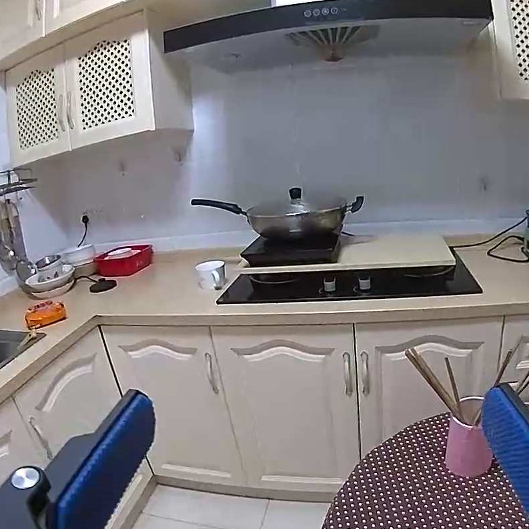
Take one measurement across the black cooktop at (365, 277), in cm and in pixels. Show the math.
True size ≈ 73.9 cm
Edge pixels: (229, 285), (470, 272)
Size in the image = √((470 - 229)² + (285 - 272)²) = 241 px
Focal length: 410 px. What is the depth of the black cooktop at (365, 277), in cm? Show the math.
Depth = focal length × true size / size in the image = 410 × 73.9 / 241 = 125.7 cm
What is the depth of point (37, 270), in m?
1.31
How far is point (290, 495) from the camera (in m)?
1.30
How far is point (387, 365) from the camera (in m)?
1.07
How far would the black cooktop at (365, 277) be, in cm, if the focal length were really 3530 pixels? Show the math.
Depth = focal length × true size / size in the image = 3530 × 73.9 / 241 = 1082.4 cm
